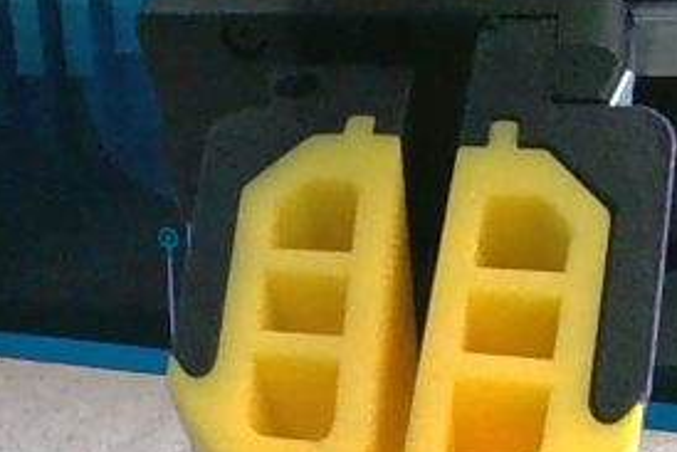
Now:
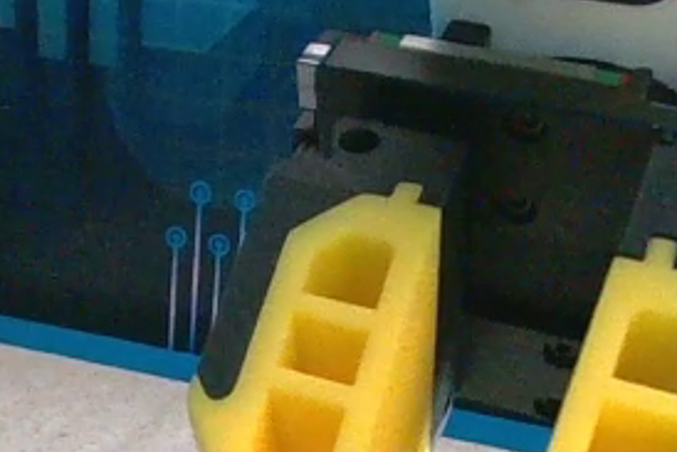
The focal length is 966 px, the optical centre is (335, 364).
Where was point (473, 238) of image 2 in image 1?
moved
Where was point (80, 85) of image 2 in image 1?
[60, 97]
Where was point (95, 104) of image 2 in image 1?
[77, 115]
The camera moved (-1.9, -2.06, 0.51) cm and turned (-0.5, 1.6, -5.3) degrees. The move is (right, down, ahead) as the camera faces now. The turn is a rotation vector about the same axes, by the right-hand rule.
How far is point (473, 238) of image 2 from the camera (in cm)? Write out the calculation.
Same point in image 1: it moved, so can't triangulate
Depth by eye ≈ 15.6 cm
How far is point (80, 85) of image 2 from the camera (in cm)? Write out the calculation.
Same point in image 1: (60, 97)
Lens distortion: small
Without the rotation = (60, 97) rotated by (0.5, -1.6, 5.3) degrees = (56, 60)
Shift in y = 60 - 85 = -25 px
Pixels from centre = 60 - 364 = -304 px
Depth = (focal length × move down - pixels from centre × move ahead) / shift = (966 × (-2.06) - (-304) × 0.51) / (-25) = (-1989.96 - (-155.04)) / (-25) = -1834.92 / (-25) = 73.4 cm
